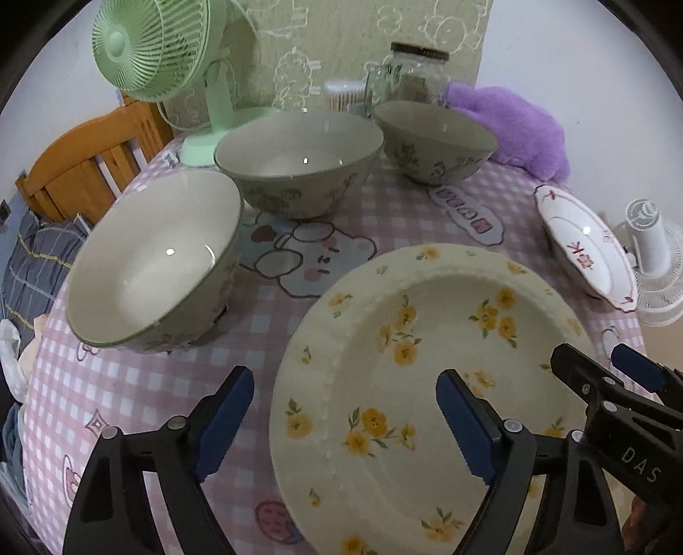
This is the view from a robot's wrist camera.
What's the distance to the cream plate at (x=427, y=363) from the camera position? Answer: Roughly 14.4 centimeters from the viewpoint.
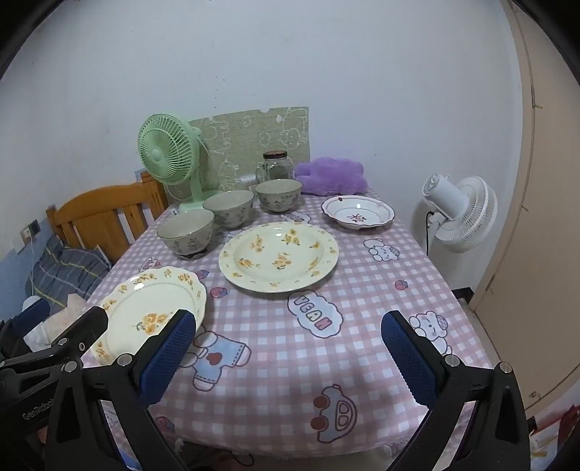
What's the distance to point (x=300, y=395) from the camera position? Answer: Roughly 20.5 centimeters from the viewpoint.
